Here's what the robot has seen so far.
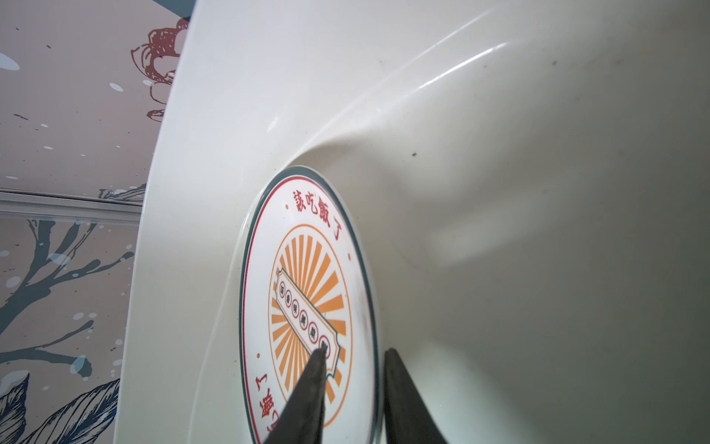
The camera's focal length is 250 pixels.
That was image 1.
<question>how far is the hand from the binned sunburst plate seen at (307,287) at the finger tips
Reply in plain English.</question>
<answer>roughly 69 mm</answer>
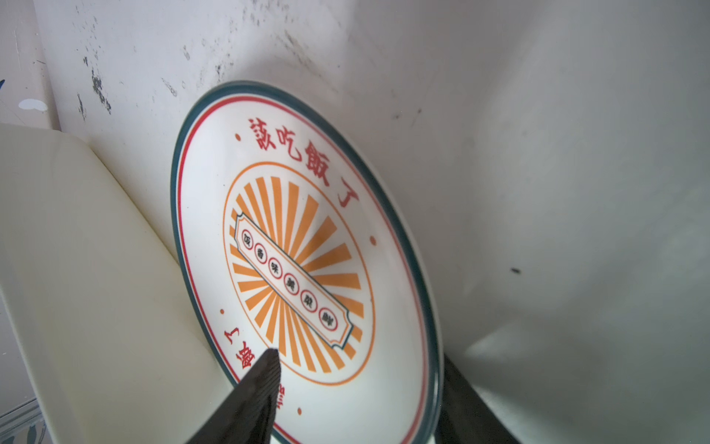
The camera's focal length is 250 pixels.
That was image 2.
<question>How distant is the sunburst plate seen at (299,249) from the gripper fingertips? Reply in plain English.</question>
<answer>Around 48 mm, I'd say.</answer>
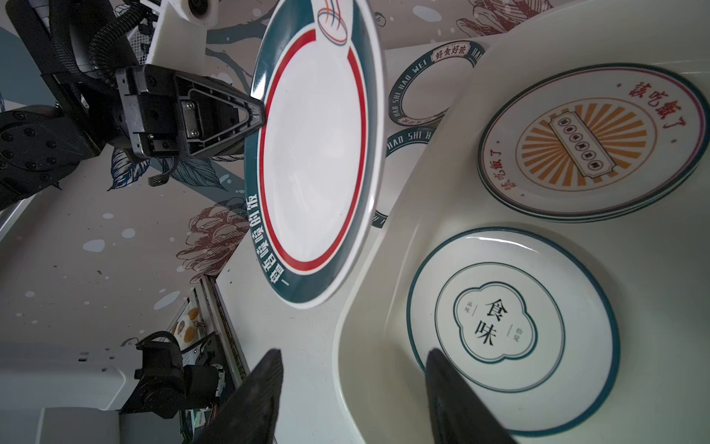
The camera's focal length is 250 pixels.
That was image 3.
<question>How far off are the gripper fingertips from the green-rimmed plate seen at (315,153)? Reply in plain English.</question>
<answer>The gap is 116 mm.</answer>
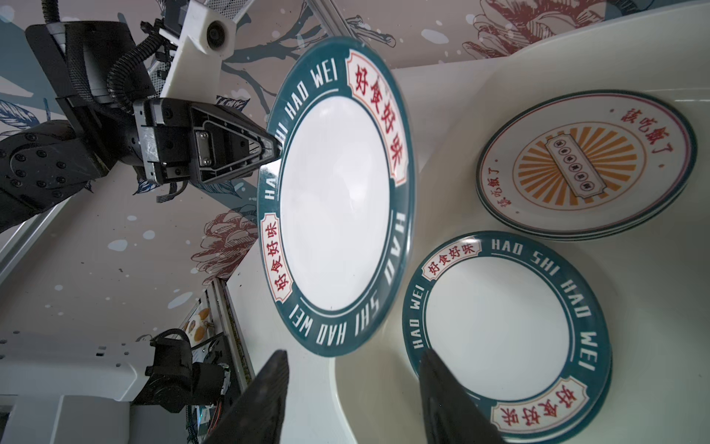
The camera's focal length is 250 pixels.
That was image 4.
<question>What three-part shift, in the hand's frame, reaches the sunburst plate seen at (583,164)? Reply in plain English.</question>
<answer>The sunburst plate seen at (583,164) is 252 mm to the right, 15 mm up and 210 mm forward.</answer>
